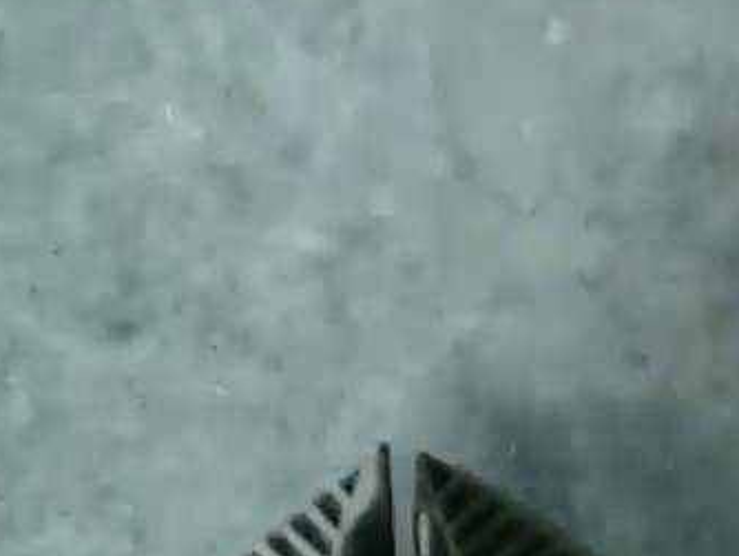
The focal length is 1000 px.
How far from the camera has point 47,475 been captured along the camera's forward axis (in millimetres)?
150

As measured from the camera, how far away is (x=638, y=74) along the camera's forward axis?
16.3cm

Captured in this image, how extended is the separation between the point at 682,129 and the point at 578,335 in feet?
0.126

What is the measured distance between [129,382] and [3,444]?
0.020 metres

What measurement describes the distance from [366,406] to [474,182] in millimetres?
39

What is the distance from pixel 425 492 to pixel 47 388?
6.4 cm

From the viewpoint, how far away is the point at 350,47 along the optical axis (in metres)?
0.168

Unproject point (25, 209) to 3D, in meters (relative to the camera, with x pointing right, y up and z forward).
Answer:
(-0.053, 0.010, 0.164)

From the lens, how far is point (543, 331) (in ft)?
0.496

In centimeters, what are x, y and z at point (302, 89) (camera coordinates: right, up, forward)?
(-1.1, 3.0, 16.6)

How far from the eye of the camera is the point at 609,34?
0.165m

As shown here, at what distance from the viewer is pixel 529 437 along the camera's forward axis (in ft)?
0.480

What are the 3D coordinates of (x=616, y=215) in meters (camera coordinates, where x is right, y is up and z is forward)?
(0.039, 0.010, 0.156)

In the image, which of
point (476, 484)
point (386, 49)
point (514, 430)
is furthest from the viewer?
point (386, 49)

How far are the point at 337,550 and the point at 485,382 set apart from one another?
0.164 feet

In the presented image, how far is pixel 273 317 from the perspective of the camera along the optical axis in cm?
15.5

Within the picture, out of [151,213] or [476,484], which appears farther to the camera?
[151,213]

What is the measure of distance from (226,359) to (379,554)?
48mm

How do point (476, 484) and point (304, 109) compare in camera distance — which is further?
point (304, 109)

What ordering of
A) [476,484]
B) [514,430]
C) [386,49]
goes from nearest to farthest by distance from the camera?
1. [476,484]
2. [514,430]
3. [386,49]

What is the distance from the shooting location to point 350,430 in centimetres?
14.9

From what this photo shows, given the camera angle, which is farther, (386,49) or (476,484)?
(386,49)

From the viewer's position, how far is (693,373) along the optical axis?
148 mm
